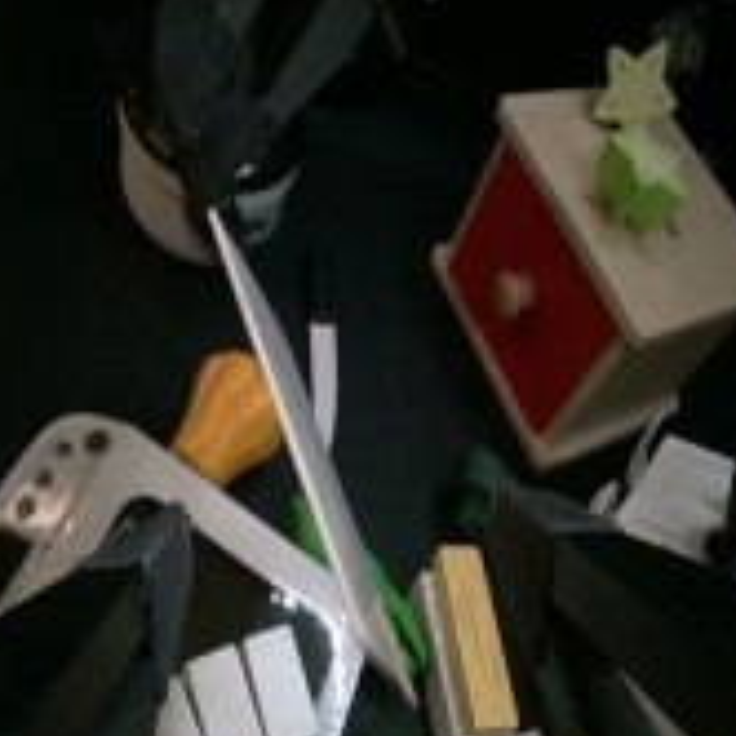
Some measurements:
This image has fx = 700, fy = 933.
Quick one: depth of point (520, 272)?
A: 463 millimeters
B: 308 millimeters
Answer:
A
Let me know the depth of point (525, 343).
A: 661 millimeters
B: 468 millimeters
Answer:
B
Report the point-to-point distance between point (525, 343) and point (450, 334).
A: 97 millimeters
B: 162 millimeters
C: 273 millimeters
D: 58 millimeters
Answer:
D
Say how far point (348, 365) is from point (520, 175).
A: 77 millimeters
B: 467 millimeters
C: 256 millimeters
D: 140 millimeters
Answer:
D
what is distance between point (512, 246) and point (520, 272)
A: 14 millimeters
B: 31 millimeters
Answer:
A
